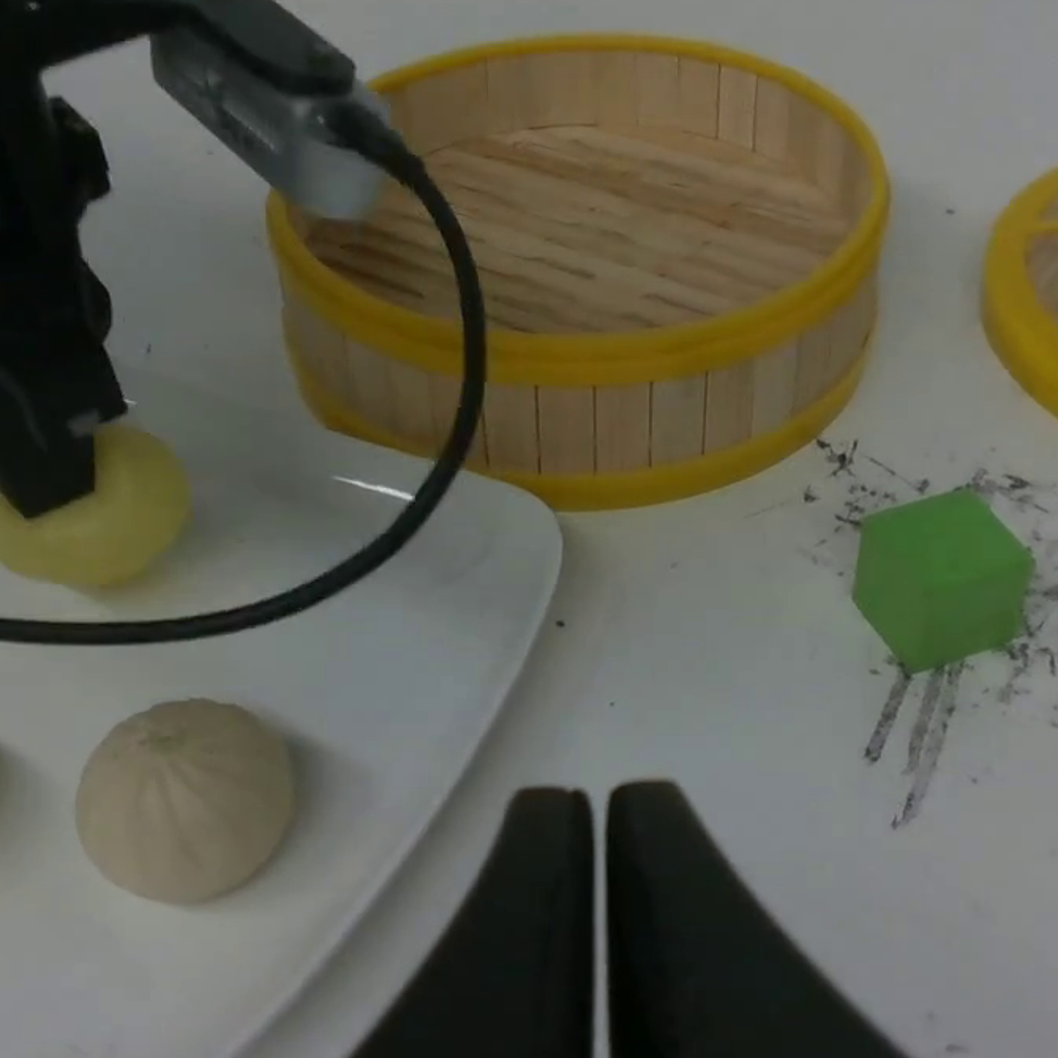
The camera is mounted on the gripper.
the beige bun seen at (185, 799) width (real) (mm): 55
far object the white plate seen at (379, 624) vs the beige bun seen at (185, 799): white plate
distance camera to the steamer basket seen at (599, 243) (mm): 550
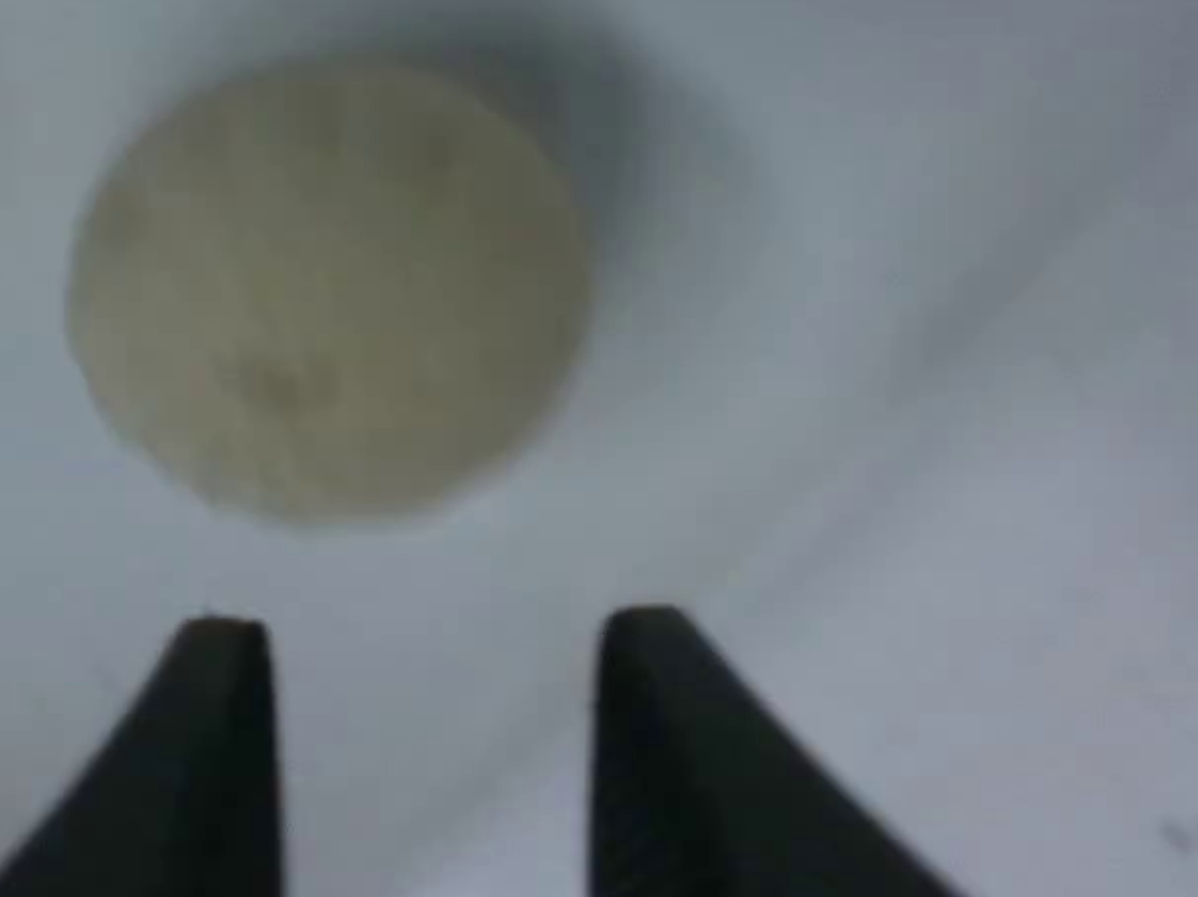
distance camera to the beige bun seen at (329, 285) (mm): 186
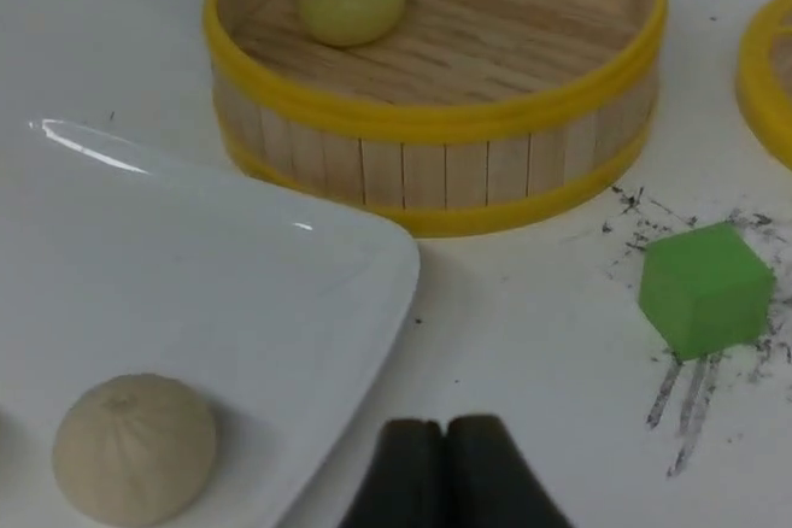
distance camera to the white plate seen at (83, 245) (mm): 486
